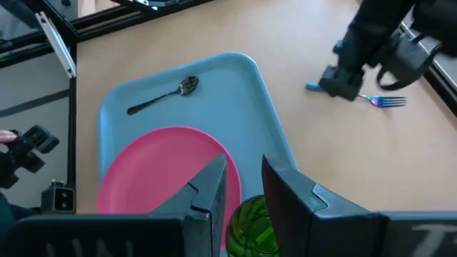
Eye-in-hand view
Operator: To push the spoon near (188, 85) away from the fork near (383, 102), should I put my hand on the right or left side of the spoon near (188, 85), as seen from the camera? Format: JSON
Robot: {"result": "right"}
Operator: For someone being photographed and looking back at this camera, is the fork near (383, 102) on their right or left? Format: JSON
Robot: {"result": "left"}
